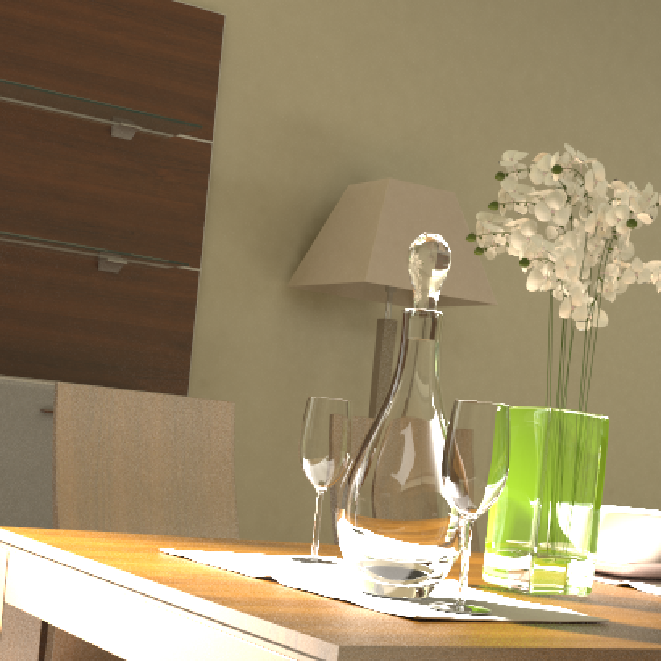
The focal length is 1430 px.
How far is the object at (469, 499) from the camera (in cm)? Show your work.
Endpoints: (480, 400), (465, 612)
Physical size: about 23.6 cm
Size in pixels = sqrt((480 - 465)^2 + (612 - 400)^2) = 213 px
Depth = focal length * physical size / size in pixels = 1430 * 23.6 / 213 = 158.4 cm
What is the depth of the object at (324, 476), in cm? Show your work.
Endpoints: (325, 396), (316, 562)
Physical size: about 23.4 cm
Size in pixels = sqrt((325 - 316)^2 + (562 - 396)^2) = 166 px
Depth = focal length * physical size / size in pixels = 1430 * 23.4 / 166 = 201.6 cm
